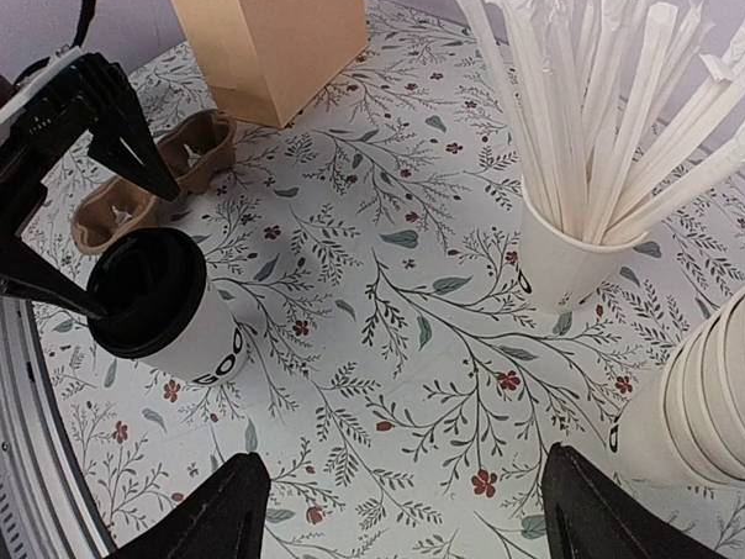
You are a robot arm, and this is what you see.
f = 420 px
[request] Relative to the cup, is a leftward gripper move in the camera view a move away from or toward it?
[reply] Away from.
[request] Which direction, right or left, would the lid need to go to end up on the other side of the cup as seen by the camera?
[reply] Right.
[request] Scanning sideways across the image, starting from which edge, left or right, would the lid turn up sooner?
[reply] Left.
